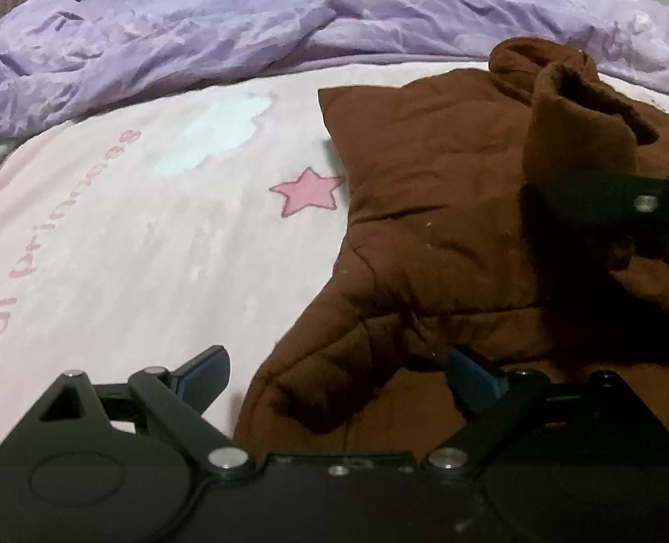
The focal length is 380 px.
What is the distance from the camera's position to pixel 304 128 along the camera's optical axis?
309 mm

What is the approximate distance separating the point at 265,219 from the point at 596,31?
1.780 feet

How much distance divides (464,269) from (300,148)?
19.1 centimetres

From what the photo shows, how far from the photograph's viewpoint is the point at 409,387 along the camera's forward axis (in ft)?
0.468

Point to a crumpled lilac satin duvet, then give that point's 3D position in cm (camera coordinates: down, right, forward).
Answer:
[280, 32], at (-29.2, -6.8, 39.3)

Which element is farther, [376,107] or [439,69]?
[439,69]

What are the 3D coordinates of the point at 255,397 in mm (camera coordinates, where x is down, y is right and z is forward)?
(40, -25, 114)

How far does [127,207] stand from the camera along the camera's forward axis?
26.2 centimetres

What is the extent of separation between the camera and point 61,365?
173mm

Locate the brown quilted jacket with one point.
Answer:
[457,212]

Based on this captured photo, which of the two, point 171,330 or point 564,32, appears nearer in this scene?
point 171,330

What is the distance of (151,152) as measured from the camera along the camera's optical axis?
315 mm

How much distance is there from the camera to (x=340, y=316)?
131 mm

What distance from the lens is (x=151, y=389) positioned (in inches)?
3.25

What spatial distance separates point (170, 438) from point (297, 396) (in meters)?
0.054

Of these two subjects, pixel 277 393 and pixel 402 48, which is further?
pixel 402 48

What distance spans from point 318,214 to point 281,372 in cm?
13.4

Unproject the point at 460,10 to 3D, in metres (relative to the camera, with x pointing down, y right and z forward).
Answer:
(-0.359, 0.173, 0.406)

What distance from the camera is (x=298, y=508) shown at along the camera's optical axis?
49 millimetres
